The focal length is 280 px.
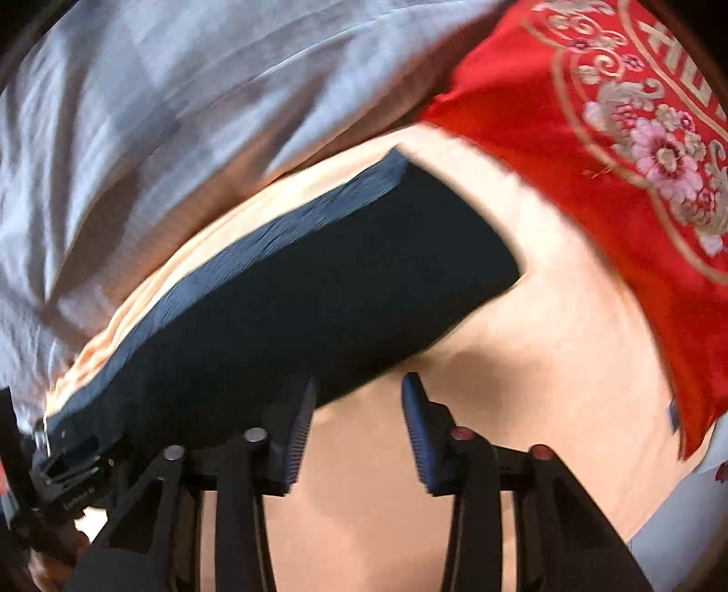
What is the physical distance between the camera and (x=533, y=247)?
0.549 ft

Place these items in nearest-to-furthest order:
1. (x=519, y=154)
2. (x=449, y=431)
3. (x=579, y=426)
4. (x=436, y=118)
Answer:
(x=449, y=431) → (x=579, y=426) → (x=519, y=154) → (x=436, y=118)

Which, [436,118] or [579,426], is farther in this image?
[436,118]

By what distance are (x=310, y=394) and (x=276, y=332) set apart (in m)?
0.094

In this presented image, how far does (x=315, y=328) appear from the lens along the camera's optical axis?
187mm

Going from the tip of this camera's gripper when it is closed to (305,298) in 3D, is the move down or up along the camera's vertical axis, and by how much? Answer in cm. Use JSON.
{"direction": "up", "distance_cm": 4.5}

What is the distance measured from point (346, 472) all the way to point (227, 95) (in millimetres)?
287

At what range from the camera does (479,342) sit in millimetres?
162

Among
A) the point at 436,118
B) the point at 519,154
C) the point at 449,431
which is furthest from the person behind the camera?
the point at 436,118

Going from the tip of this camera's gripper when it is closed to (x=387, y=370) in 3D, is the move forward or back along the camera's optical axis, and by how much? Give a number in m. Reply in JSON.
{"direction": "forward", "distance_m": 0.043}

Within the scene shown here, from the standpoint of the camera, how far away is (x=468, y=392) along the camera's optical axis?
6.10 inches

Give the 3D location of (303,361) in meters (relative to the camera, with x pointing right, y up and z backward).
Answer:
(-0.037, -0.034, -0.182)

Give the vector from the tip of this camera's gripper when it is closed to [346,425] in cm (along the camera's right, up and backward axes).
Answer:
(-0.9, -3.6, -3.9)

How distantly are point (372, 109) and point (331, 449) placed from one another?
27.7cm

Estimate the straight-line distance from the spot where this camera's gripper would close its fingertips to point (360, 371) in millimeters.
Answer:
45

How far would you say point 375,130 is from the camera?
23.2cm

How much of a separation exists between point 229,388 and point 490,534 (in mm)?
190

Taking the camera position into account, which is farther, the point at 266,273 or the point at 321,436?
the point at 266,273

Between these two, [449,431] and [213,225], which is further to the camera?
[213,225]

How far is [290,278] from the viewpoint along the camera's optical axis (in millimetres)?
203

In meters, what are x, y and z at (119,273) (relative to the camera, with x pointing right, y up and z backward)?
(-0.276, 0.043, -0.234)

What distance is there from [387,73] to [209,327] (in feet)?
0.846

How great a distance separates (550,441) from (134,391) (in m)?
0.348

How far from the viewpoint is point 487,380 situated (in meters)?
0.154

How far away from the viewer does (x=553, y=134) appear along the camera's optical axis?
0.431 feet

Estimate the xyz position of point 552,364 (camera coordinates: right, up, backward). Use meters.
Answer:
(0.122, -0.035, -0.144)

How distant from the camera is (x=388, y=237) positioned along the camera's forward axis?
19.4cm
